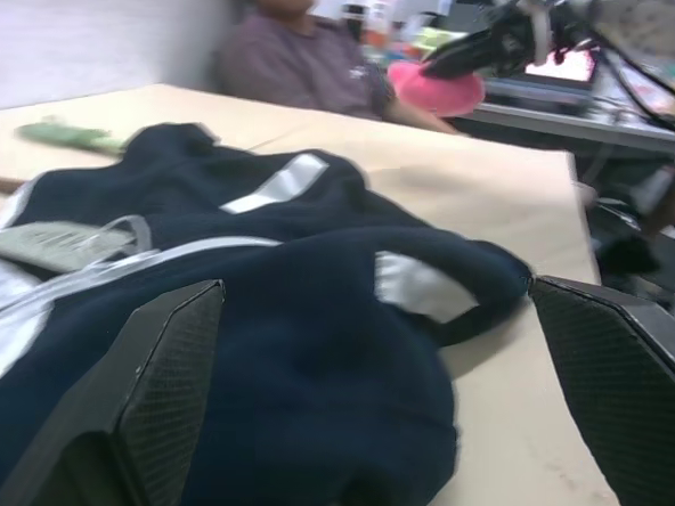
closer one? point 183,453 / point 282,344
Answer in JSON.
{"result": "point 183,453"}
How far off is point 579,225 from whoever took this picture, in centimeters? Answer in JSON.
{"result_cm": 44.2}
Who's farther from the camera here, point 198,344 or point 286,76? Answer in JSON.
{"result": "point 286,76"}
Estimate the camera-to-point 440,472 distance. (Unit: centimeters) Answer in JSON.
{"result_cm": 15.5}
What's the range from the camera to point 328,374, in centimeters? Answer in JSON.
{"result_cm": 15.7}
